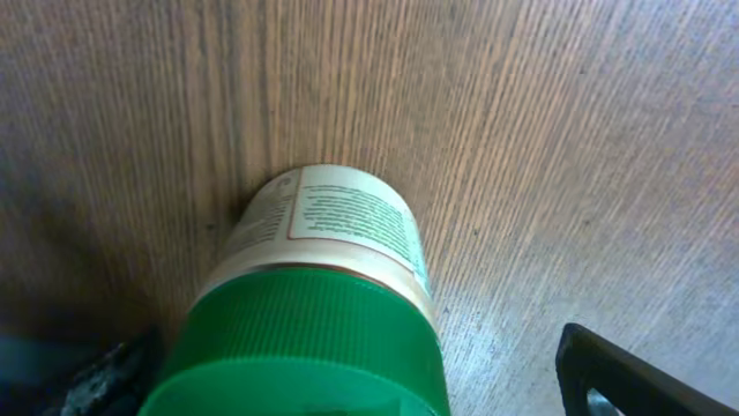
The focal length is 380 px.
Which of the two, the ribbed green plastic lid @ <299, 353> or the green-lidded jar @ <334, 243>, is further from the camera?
That's the green-lidded jar.
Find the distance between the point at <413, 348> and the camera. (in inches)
Its depth is about 3.0 inches.
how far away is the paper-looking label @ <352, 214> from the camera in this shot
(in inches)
It's roughly 4.0 inches from the lens.
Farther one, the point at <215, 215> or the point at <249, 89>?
The point at <215, 215> is the farther one.
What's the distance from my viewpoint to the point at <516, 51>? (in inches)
4.5 inches.
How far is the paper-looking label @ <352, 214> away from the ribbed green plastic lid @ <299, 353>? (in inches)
Roughly 1.8 inches in a straight line.
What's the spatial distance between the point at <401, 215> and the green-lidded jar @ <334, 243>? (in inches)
Roughly 1.4 inches in a straight line.
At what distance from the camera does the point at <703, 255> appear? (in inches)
The point at <703, 255> sits about 6.0 inches away.
